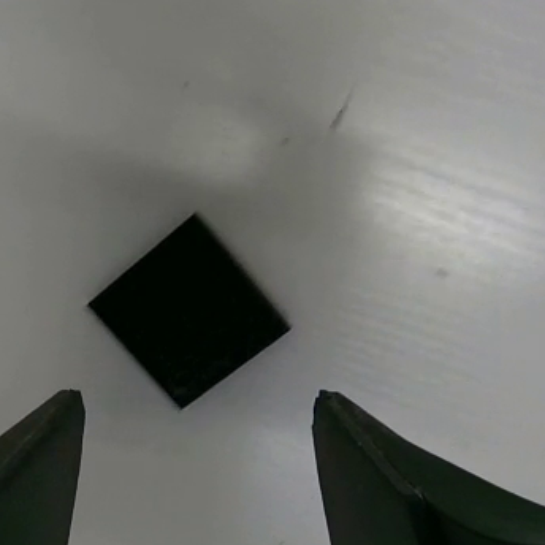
How wide is the black square studded plate at (184, 309) from the gripper's point of view (centimetres)? Digits only.
4.7
What is the depth value of the black square studded plate at (184, 309) (centimetres)? Digits only.
20.3
